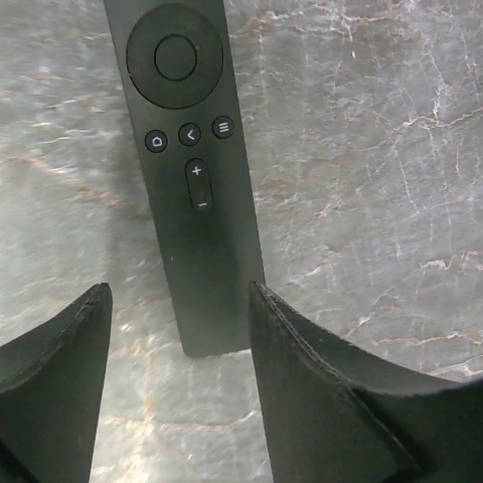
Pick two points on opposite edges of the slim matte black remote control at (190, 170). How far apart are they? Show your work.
Physical size ≈ 3.8 cm
Endpoints: (144, 180), (246, 160)
Apparent size = sqrt((246 - 144)^2 + (180 - 160)^2) = 104 px
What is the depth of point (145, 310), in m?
0.183
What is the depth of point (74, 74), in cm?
15.2
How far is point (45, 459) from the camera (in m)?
0.078
